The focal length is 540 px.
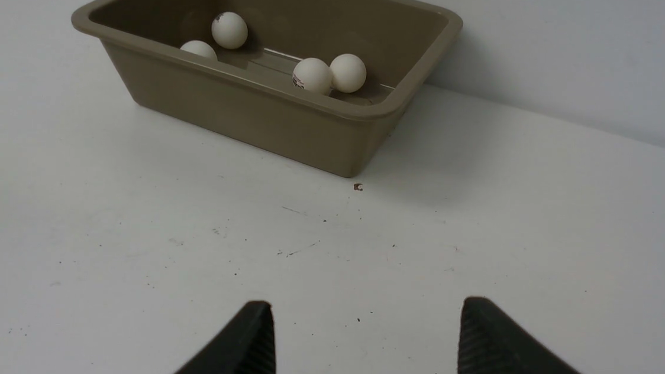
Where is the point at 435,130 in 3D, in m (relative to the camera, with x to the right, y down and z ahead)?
(0.105, -0.057, 0.545)

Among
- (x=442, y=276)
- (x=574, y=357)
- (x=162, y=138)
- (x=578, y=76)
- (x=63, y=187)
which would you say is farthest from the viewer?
(x=578, y=76)

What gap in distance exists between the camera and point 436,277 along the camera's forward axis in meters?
0.397

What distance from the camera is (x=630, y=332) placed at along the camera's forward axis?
0.370 meters

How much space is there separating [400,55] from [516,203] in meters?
0.211

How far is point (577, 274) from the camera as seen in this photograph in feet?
1.340

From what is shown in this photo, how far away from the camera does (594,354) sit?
354 mm

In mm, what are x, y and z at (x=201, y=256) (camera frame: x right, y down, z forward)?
(-97, 52, 400)

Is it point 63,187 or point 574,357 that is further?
point 63,187

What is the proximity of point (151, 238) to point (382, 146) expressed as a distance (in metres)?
0.229

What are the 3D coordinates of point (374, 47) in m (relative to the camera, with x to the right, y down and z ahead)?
(0.046, -0.152, 0.588)

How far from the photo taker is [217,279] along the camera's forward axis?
0.384 meters

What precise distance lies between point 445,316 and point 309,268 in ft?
0.340

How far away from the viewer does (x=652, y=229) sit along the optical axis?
0.452 m

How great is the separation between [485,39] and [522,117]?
3.64 inches

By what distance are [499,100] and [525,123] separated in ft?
0.165

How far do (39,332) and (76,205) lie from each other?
0.395ft

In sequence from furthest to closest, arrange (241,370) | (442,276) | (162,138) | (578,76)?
1. (578,76)
2. (162,138)
3. (442,276)
4. (241,370)

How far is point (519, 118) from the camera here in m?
0.574

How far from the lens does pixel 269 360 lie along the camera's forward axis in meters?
0.110

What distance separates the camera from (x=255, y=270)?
392 millimetres

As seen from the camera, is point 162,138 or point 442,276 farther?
point 162,138

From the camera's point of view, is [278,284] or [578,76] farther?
[578,76]
